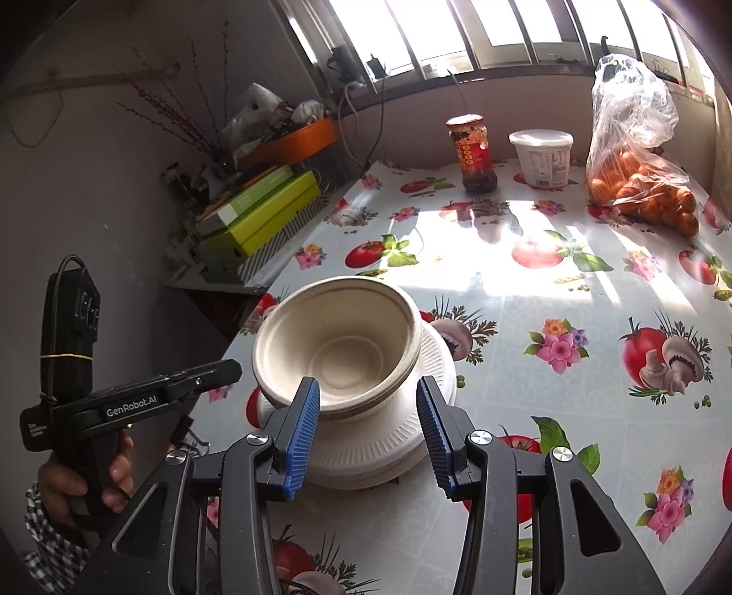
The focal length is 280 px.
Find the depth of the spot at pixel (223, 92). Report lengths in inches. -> 24.2 inches
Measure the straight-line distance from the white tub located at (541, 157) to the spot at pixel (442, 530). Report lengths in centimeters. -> 49.6 centimeters
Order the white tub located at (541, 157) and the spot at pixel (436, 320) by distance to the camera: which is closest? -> The spot at pixel (436, 320)
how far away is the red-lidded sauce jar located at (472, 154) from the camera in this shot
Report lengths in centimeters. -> 39.0 centimeters
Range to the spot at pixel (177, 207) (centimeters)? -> 90.1 centimeters
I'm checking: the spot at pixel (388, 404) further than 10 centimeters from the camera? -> Yes
